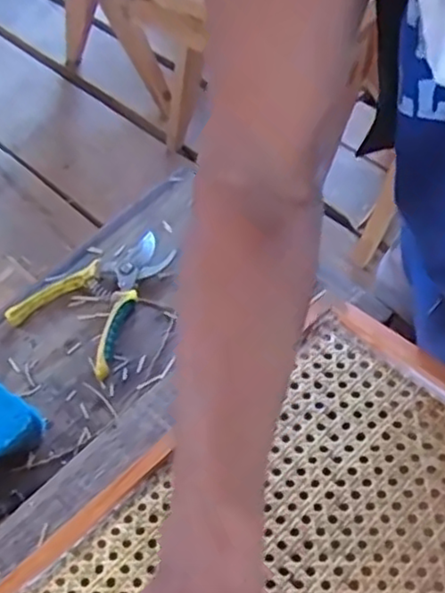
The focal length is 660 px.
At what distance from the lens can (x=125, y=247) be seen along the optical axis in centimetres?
79.5

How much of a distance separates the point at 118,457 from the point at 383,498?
221 millimetres

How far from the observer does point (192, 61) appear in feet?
6.542

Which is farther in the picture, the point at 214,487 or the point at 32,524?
the point at 32,524

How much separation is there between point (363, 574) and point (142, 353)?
13.81 inches

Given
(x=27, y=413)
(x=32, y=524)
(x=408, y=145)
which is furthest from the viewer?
(x=27, y=413)

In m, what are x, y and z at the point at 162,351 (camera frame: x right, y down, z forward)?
(-0.065, 0.061, 0.707)

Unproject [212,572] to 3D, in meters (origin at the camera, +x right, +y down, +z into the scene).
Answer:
(-0.005, 0.138, 0.311)

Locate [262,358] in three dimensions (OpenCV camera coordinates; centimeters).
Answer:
(2.2, 3.6, 37.0)

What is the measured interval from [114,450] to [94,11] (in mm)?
2071

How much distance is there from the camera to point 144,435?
55.9cm

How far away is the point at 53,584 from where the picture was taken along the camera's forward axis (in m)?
0.456

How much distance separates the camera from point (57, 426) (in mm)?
656

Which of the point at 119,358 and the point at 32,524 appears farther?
the point at 119,358

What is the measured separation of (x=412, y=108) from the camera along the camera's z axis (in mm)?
322

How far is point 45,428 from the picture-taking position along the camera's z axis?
2.136 ft

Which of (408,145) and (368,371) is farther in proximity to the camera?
(368,371)

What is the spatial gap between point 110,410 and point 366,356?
0.272 m

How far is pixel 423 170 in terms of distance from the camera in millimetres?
367

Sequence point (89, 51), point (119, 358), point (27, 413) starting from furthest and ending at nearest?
1. point (89, 51)
2. point (119, 358)
3. point (27, 413)

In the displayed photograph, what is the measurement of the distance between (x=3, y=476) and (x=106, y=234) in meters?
0.320

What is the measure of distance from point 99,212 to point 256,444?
1627 mm

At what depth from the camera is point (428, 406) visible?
0.522 metres
